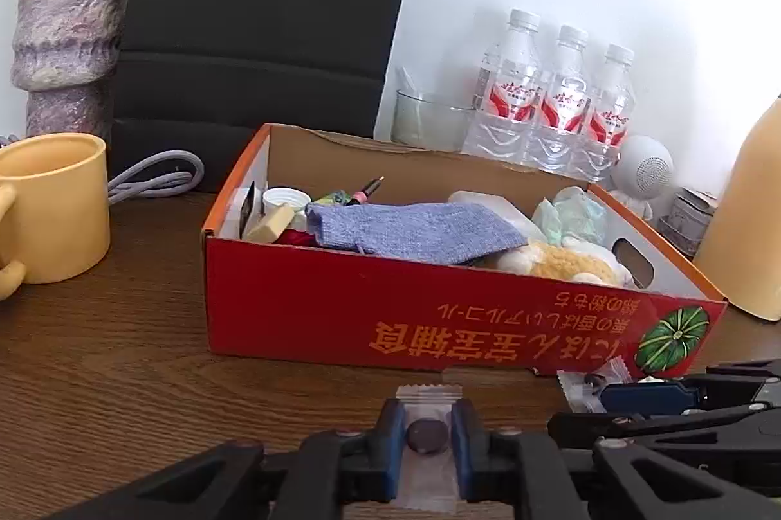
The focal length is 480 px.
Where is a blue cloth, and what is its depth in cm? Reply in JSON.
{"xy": [412, 229], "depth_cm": 33.5}
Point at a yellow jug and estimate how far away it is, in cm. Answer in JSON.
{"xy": [773, 196], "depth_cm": 43.0}
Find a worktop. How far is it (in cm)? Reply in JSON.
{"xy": [78, 389], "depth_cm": 19.2}
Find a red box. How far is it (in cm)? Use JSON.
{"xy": [433, 312], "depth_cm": 24.9}
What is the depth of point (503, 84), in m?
0.476
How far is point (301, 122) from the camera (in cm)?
40.7
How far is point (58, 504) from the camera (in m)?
0.139
